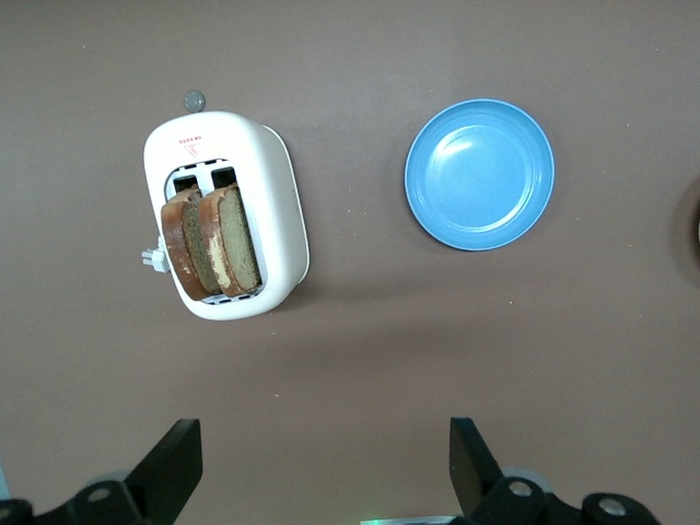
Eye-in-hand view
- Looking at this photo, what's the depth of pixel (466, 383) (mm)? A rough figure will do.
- about 641 mm
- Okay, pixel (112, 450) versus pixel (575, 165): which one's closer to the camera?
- pixel (575, 165)
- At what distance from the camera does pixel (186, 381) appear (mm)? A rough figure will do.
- about 656 mm
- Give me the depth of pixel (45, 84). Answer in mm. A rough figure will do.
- about 580 mm
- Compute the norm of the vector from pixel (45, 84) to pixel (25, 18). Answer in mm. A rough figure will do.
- about 84 mm
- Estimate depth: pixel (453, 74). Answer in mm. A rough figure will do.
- about 560 mm
